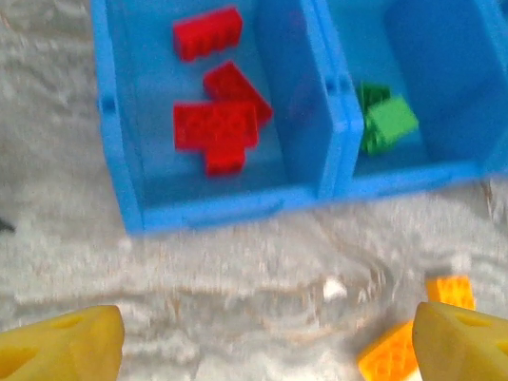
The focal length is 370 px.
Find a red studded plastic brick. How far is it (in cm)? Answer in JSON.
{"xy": [213, 31], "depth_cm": 33.8}
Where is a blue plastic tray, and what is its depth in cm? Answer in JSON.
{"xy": [416, 25], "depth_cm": 36.6}
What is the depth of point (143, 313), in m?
0.291
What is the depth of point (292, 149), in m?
0.319
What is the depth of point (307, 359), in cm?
30.4
